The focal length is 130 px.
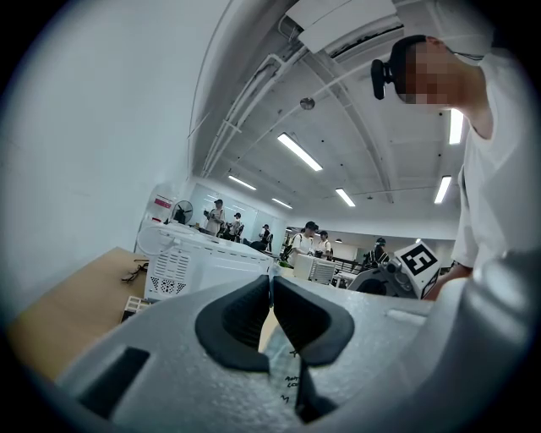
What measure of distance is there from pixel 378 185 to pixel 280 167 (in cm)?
359.5

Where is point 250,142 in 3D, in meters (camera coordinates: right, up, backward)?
(-0.657, 2.338, -3.824)

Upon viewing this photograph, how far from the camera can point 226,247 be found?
1.528 ft

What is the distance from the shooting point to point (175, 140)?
1.181 metres

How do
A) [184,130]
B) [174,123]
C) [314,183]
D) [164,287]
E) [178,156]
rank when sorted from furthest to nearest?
[314,183] > [178,156] > [184,130] > [174,123] > [164,287]

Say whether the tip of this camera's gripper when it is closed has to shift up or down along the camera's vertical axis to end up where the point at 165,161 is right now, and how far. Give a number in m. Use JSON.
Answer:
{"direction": "up", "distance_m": 0.676}

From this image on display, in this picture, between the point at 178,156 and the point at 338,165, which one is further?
the point at 338,165

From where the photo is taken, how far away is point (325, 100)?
181.5 centimetres

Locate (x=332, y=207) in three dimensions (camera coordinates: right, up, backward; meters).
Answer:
(2.830, 0.287, -5.490)

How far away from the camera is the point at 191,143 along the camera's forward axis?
2010mm

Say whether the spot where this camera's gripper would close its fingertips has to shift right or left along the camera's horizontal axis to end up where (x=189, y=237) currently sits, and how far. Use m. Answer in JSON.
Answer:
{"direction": "left", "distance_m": 0.279}

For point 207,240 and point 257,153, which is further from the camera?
point 257,153

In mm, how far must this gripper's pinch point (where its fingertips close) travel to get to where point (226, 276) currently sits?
376

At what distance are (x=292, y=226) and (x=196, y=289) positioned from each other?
6.111 m

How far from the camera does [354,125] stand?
1898 mm

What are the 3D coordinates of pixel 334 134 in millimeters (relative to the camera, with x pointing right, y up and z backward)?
(1503, 1892, -2544)

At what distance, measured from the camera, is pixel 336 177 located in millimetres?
4105

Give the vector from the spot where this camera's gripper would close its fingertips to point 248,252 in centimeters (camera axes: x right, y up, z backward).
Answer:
(-10.0, -10.9, -41.0)

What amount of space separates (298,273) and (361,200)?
5027 mm

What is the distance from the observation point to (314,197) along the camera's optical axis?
6132mm

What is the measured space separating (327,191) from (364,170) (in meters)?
2.111

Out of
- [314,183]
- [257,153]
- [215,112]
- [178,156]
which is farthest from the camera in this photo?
[314,183]

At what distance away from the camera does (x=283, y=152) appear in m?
3.852

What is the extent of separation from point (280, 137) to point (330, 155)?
191.3 centimetres

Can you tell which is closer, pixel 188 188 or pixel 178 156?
pixel 178 156

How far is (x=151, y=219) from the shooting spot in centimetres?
118.8

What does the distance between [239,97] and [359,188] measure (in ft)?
15.355
